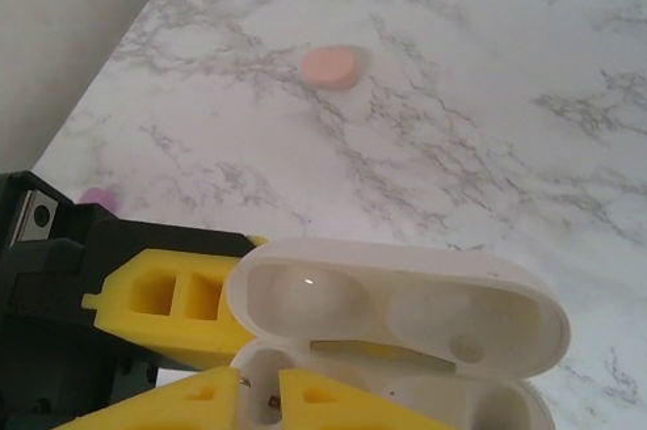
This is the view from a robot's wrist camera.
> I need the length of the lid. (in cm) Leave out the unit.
5.9
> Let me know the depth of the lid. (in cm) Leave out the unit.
9.2
